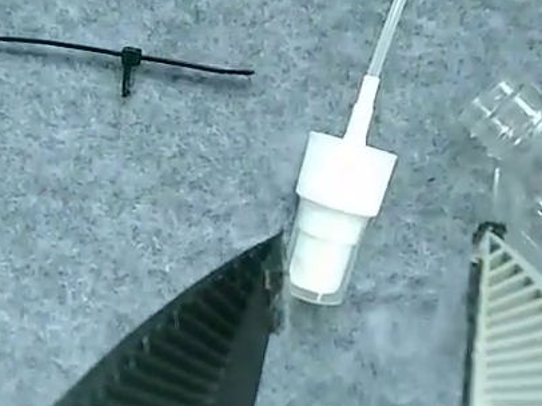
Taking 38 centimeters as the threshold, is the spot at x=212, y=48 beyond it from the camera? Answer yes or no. no
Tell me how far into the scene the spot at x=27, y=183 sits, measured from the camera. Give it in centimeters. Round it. approximately 18 centimeters
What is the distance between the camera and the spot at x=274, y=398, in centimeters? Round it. approximately 17 centimeters
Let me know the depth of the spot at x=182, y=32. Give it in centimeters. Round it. approximately 17 centimeters
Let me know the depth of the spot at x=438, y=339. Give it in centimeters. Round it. approximately 16 centimeters
